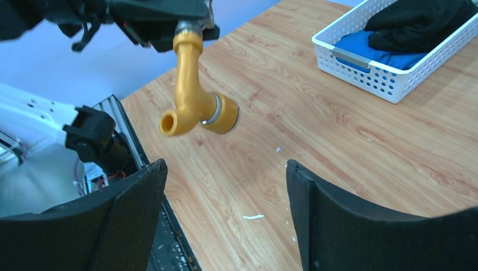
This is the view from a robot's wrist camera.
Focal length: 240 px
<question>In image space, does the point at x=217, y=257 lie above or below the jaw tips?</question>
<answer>below</answer>
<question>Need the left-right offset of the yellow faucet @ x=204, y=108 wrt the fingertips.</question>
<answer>0.8 inches left</answer>
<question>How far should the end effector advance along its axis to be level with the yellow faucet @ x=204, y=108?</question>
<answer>2.6 inches</answer>
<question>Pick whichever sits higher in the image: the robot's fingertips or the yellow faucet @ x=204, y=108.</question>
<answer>the yellow faucet @ x=204, y=108</answer>
